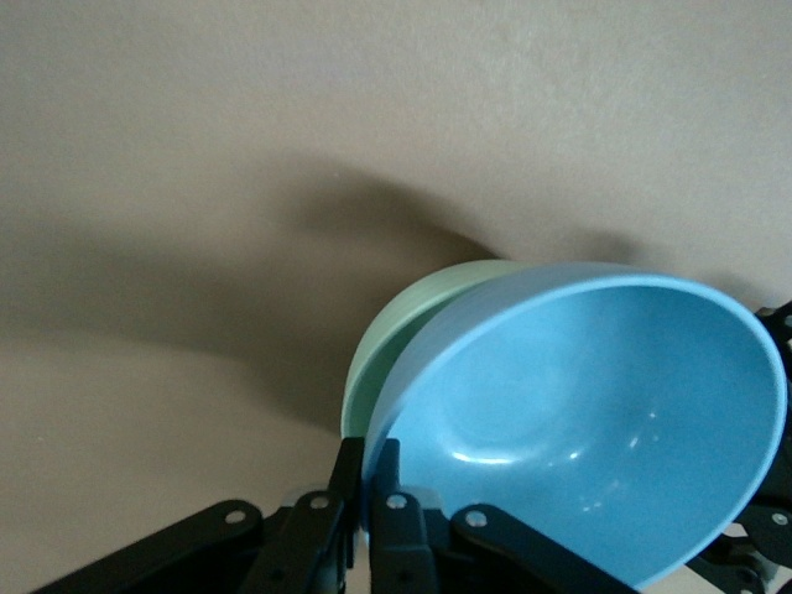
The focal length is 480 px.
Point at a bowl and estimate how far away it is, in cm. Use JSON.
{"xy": [600, 401], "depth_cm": 19.0}
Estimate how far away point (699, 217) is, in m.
0.248
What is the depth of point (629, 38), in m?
0.198
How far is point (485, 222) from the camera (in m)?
0.224
